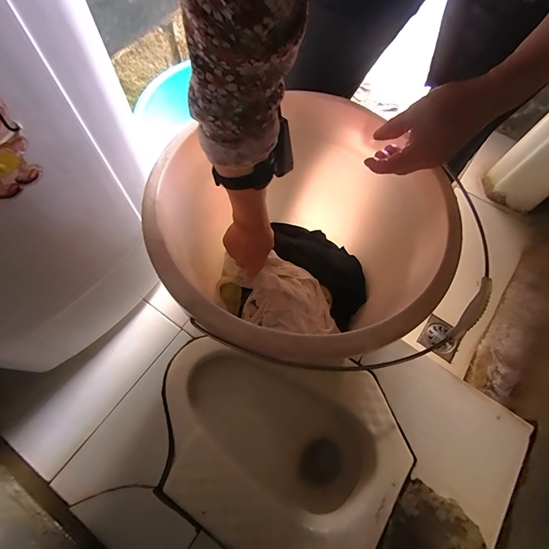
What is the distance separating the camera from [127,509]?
1.759 ft

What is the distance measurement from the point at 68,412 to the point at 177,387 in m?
0.197

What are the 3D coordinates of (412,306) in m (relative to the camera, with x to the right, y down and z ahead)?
(0.136, 0.031, 0.317)

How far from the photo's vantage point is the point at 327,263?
615 millimetres

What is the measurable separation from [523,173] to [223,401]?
0.979 meters

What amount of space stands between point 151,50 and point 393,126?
854 millimetres

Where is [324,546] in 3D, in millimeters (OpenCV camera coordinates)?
(81, 440, 520)

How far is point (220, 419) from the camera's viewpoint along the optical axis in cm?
61.3

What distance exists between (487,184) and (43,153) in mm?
1134

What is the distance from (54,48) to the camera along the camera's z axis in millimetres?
280

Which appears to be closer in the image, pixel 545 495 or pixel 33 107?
pixel 33 107

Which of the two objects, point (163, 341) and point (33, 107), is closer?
point (33, 107)

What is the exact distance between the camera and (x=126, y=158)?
413mm

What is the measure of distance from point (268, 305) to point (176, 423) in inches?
10.86

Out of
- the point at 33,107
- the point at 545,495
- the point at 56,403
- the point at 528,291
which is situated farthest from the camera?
the point at 528,291

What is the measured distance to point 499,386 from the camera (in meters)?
0.744

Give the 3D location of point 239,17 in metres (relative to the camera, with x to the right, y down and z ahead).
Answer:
(-0.023, -0.167, 0.209)

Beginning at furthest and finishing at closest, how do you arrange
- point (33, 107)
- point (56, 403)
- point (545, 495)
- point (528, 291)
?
1. point (528, 291)
2. point (56, 403)
3. point (545, 495)
4. point (33, 107)

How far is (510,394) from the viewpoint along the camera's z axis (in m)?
0.716

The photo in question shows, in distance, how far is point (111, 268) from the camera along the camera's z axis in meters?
0.517

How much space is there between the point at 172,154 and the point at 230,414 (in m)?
0.478

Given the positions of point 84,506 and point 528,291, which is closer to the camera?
point 84,506

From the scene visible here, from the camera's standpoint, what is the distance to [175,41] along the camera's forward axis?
3.059 feet
